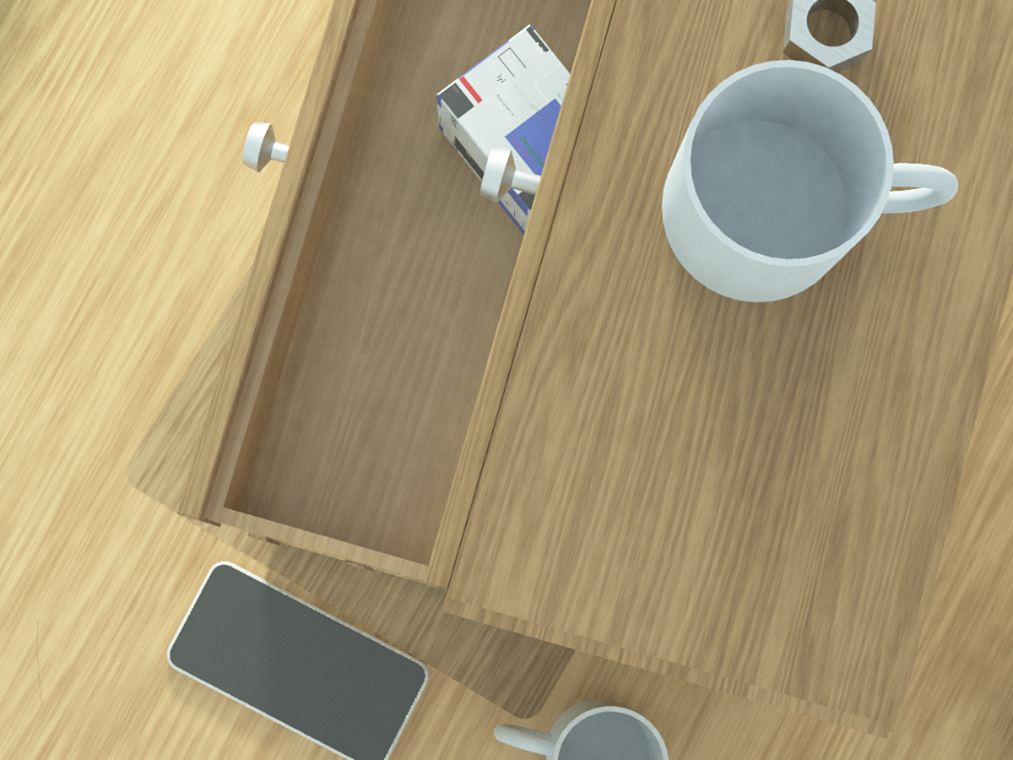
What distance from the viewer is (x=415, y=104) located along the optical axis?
106.2cm

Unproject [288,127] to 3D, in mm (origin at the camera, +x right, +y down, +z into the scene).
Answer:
(-148, -171, 1258)

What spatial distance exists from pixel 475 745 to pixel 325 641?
0.390 feet

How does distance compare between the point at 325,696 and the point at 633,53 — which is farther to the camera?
the point at 325,696

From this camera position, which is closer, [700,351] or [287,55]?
[700,351]

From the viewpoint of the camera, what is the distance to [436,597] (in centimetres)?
122.0

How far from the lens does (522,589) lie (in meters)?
0.849

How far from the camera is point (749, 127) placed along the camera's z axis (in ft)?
2.866

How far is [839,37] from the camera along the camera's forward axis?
884 mm

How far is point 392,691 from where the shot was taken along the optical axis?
120.4cm

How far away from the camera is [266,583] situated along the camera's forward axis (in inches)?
47.71

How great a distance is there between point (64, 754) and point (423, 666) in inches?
9.43

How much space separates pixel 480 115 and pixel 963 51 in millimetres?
254

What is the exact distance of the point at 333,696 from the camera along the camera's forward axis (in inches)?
47.37

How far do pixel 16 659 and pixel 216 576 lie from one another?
141mm

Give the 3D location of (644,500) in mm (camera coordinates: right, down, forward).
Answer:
(64, 55, 855)
